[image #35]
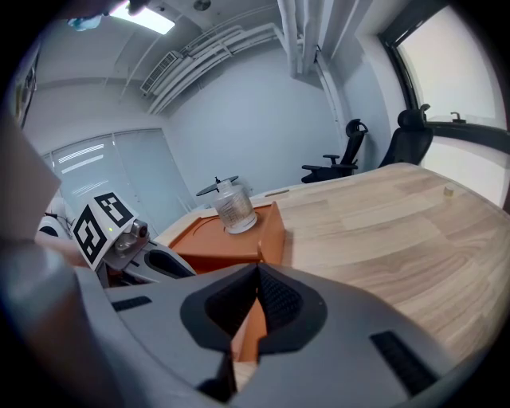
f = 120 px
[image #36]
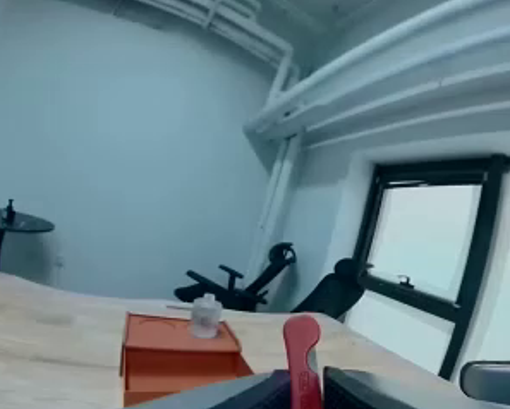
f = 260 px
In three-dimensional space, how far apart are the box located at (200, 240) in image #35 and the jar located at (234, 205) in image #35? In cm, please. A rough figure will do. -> The direct distance between the box located at (200, 240) in image #35 and the jar located at (234, 205) in image #35 works out to 12cm.
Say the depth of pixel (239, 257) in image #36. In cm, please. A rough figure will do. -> Relative to the camera, pixel (239, 257) in image #36 sits at a depth of 256cm.
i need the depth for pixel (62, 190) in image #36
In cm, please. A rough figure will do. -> Along the camera's viewing axis, pixel (62, 190) in image #36 is 199cm out.
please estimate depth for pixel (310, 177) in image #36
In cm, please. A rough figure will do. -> In camera coordinates, pixel (310, 177) in image #36 has a depth of 225cm.
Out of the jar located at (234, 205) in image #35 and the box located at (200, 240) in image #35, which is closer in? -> Comparing the jar located at (234, 205) in image #35 with the box located at (200, 240) in image #35, the nearer to the camera is the jar.
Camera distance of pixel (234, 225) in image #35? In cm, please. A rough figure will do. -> From where the picture was taken, pixel (234, 225) in image #35 is about 21cm away.
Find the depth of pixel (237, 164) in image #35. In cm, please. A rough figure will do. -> The z-distance from the camera to pixel (237, 164) in image #35 is 212cm.
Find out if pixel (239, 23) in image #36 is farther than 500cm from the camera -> no
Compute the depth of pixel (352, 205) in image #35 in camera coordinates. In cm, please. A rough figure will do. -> The camera is separated from pixel (352, 205) in image #35 by 27cm.
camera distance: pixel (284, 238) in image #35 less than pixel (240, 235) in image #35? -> no
